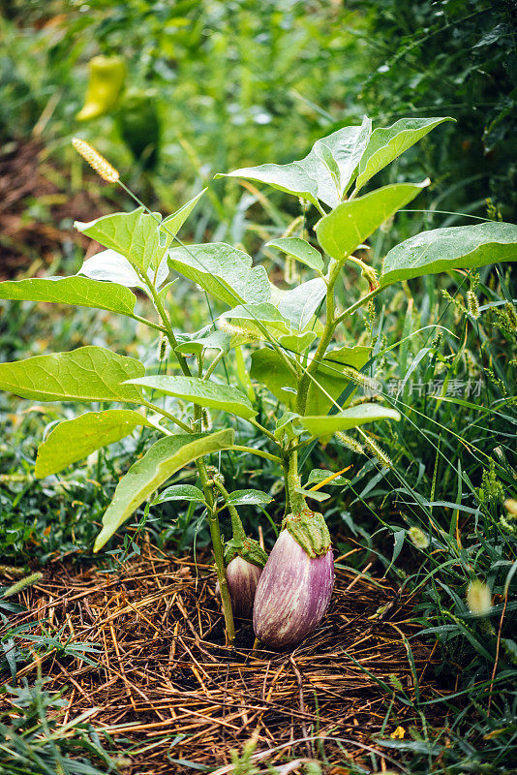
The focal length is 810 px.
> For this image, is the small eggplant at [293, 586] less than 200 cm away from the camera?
yep
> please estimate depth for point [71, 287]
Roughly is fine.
The depth is 69 cm.
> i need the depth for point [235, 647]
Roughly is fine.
77 cm or so.
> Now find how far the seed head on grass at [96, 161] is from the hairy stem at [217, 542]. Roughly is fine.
Around 35 cm, point to point.
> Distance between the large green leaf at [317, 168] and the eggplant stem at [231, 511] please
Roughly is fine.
About 32 cm apart.
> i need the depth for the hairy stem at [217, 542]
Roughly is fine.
75 cm, roughly.
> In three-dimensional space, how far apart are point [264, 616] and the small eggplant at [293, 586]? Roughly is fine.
That's roughly 4 cm.
